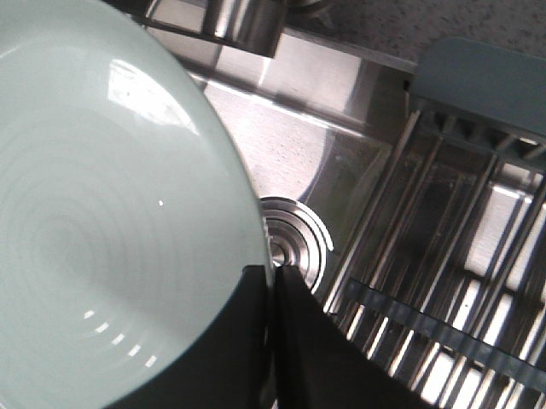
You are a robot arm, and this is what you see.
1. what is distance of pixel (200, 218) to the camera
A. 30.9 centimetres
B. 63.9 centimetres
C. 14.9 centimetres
C.
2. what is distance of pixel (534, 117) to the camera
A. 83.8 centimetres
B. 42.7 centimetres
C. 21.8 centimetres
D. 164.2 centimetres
C.
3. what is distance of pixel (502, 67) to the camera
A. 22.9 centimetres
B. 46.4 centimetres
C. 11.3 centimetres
A.
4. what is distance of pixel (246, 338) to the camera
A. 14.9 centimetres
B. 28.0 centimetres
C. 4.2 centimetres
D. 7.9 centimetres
D.
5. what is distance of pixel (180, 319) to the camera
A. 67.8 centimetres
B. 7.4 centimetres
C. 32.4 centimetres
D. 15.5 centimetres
D.
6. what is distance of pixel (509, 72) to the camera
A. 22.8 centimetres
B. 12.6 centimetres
A.
